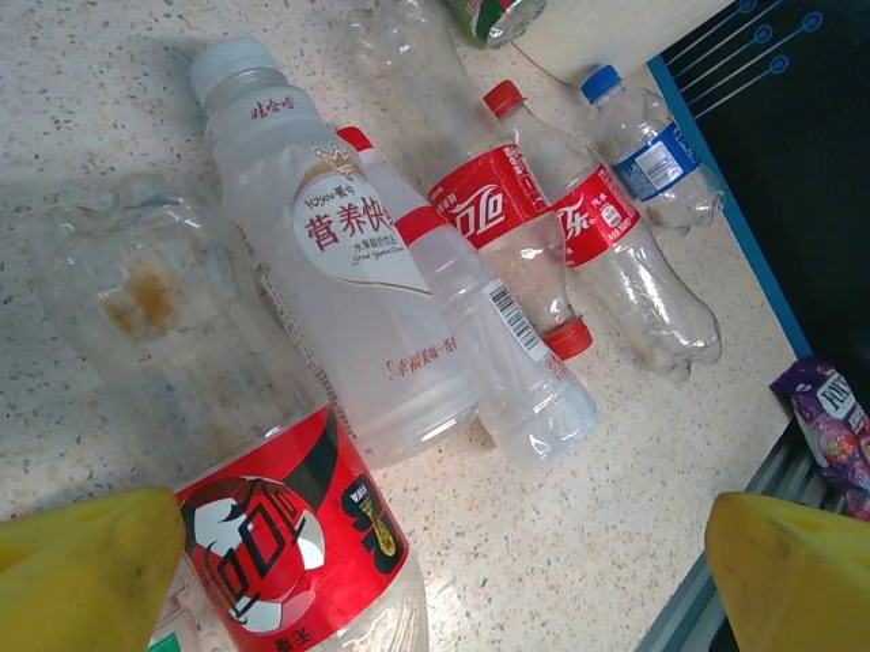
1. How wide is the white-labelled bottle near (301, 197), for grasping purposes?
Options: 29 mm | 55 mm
55 mm
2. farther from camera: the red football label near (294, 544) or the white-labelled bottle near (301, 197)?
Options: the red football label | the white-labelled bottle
the white-labelled bottle
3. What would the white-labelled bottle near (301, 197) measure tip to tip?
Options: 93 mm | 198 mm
198 mm
